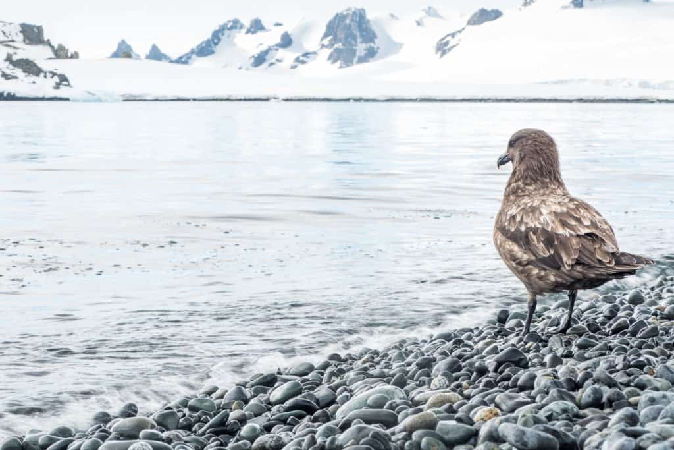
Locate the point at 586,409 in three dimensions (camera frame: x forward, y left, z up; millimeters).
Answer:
(4387, -1264, -935)

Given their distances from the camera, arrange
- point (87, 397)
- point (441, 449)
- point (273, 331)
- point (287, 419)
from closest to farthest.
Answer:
point (441, 449) < point (287, 419) < point (87, 397) < point (273, 331)

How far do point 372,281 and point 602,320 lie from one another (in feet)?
10.2

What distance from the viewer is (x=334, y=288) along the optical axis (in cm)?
895

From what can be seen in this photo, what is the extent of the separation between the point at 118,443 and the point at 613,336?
3.52 m

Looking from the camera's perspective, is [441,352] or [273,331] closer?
[441,352]

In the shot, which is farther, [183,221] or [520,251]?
[183,221]

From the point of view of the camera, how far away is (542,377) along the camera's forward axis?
4.86 m

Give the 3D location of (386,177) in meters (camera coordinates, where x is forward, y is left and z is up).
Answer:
(20.34, -1.17, 1.12)

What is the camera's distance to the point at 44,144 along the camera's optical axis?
32719mm

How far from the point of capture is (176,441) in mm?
4520

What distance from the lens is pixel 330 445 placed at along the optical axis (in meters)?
4.11

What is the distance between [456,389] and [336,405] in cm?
71

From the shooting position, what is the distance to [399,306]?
326 inches

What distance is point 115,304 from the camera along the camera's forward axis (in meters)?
8.18

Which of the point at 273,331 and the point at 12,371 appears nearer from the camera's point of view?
the point at 12,371

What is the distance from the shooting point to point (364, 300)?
8523 mm

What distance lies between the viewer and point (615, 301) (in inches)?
308

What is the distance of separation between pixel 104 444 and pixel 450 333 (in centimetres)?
329

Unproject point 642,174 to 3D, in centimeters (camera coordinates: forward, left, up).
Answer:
(2084, -737, 122)

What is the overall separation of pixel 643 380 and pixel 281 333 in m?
3.43

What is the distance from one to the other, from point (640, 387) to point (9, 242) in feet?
29.7

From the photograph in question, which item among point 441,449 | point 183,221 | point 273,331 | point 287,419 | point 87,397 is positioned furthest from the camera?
point 183,221
